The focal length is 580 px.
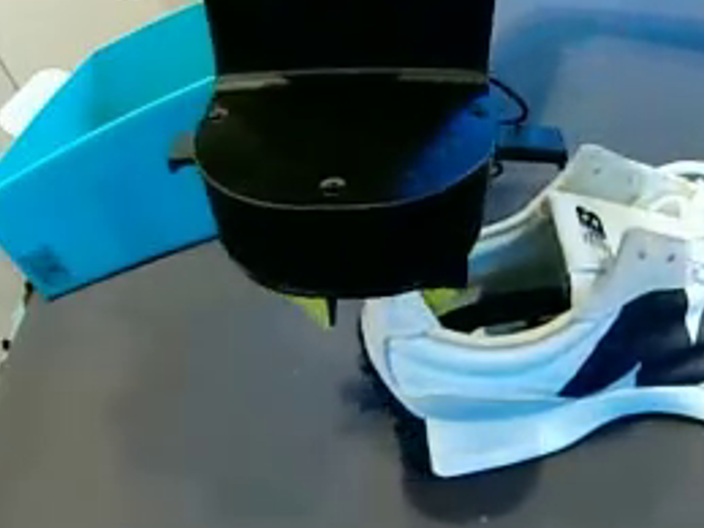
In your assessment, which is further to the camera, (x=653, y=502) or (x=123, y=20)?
(x=123, y=20)

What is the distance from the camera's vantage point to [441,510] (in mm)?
263

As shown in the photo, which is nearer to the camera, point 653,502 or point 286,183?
point 286,183

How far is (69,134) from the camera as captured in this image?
0.644 metres

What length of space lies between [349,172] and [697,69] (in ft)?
1.783

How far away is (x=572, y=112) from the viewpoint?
0.482 m

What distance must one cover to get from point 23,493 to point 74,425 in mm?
70

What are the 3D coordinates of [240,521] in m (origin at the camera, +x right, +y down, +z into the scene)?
(-0.065, 0.141, 0.295)

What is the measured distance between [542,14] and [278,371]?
1.896 feet

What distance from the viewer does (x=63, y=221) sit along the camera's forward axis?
480mm

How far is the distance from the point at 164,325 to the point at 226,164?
352 millimetres

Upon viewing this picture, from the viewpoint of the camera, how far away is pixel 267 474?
0.312 m

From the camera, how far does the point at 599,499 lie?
0.785 ft

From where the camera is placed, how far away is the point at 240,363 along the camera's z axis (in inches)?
15.12

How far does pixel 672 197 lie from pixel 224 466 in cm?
28.7

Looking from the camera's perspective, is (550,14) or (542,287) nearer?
(542,287)

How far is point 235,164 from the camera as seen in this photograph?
0.121 metres

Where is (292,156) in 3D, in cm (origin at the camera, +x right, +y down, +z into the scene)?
(-1.3, -2.3, 12.0)

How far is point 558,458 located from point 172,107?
0.358 m

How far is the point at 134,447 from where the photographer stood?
14.18 inches

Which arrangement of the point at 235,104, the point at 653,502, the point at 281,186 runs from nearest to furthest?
the point at 281,186 < the point at 235,104 < the point at 653,502

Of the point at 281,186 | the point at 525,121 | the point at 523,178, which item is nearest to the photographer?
the point at 281,186

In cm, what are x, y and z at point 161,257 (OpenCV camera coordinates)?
(-17.7, -1.0, 51.9)
